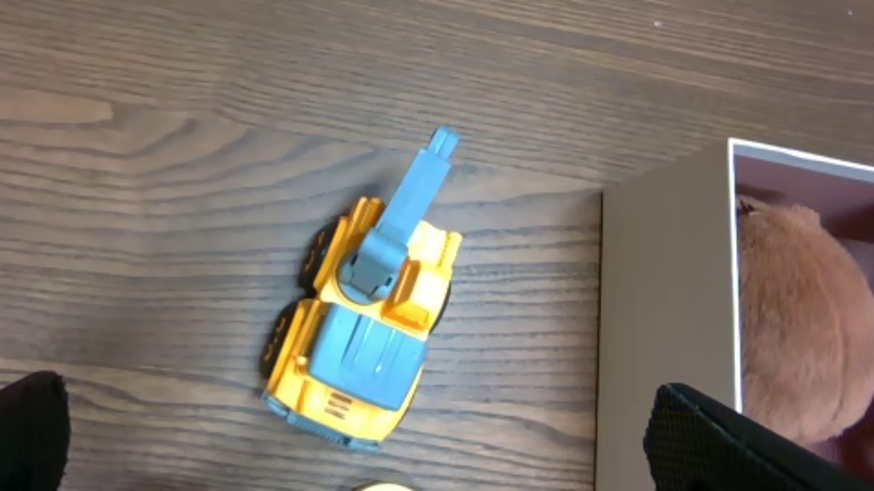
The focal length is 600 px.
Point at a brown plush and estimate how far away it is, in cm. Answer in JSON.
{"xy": [812, 352], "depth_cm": 24.3}
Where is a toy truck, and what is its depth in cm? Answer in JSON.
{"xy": [349, 339], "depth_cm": 21.6}
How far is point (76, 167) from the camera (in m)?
0.279
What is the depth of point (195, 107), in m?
0.297
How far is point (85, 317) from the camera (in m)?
0.264
